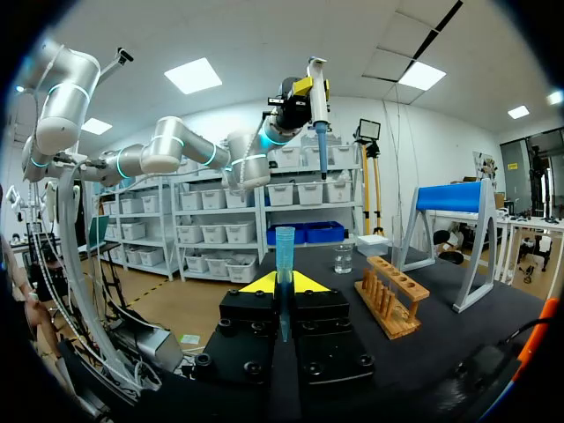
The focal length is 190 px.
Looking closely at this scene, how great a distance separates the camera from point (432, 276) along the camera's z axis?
40.0 centimetres

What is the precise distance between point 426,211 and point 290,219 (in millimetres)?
2146

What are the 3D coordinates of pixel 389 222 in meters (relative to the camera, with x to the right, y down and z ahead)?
(1.560, 0.246, 2.477)

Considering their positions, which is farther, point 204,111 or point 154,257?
point 204,111

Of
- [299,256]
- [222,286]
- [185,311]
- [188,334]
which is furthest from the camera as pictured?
[222,286]

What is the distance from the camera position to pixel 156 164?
0.463 metres

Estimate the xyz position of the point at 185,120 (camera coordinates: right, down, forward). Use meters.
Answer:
(-1.739, -1.486, 2.636)

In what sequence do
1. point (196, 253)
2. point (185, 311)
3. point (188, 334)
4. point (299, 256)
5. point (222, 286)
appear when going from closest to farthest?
point (299, 256), point (188, 334), point (185, 311), point (222, 286), point (196, 253)

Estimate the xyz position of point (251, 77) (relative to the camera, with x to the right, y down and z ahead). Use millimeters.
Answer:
(-450, -1680, 1993)

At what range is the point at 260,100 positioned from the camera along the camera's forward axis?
101.37 inches

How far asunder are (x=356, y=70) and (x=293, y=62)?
2.728ft

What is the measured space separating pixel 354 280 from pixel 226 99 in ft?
9.596

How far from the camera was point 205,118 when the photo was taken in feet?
8.591

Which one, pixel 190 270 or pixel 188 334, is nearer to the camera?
pixel 188 334

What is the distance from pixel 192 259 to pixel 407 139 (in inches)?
146.96

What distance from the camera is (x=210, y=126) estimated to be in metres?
2.614

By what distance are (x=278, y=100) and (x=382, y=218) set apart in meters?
2.600

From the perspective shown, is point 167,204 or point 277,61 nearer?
point 277,61

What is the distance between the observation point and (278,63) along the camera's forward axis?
175.3 centimetres

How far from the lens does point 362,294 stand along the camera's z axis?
390mm

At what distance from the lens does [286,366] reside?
8.00 inches

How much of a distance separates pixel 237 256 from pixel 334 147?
1.777 metres

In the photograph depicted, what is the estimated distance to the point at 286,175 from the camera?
2451 mm
